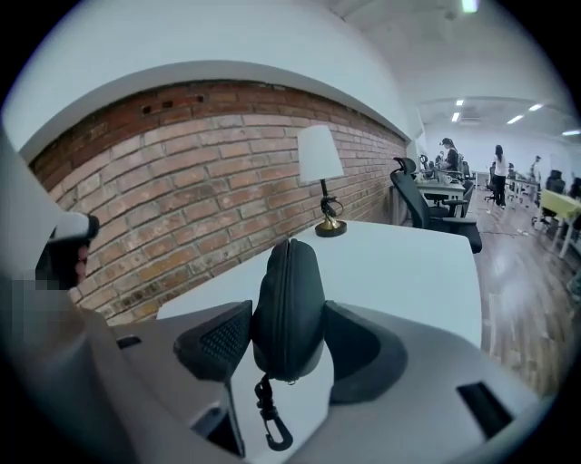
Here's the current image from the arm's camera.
**Question:** How far is the brick wall at (210, 199) from me, looking through this camera (centimeters)? Format: JSON
**Answer:** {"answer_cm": 41.9}

**Question:** Which object lies further away from the lens, pixel (321, 137) or pixel (339, 216)? Format: JSON
**Answer:** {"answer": "pixel (339, 216)"}

**Question:** Where in the image do you see a lamp, and how far from the camera (in centimeters)? Format: JSON
**Answer:** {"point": [320, 163], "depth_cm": 39.5}

